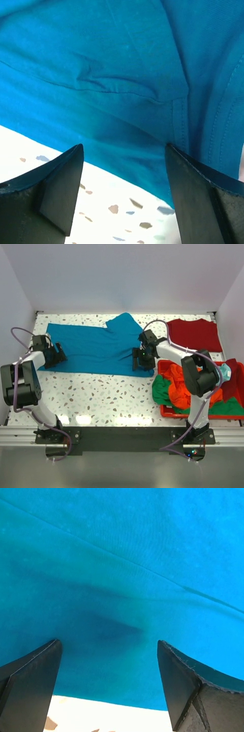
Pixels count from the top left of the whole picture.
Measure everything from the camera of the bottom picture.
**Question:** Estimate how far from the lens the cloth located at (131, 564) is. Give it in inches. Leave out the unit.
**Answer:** 5.9

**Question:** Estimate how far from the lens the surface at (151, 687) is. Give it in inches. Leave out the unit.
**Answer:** 7.3

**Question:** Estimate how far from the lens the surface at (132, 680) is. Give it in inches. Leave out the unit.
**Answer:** 6.9

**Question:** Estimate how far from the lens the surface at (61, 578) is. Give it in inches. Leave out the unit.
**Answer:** 5.4

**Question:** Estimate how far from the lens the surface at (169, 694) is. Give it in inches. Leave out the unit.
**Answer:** 4.6

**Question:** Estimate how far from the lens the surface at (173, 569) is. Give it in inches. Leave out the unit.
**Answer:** 6.3

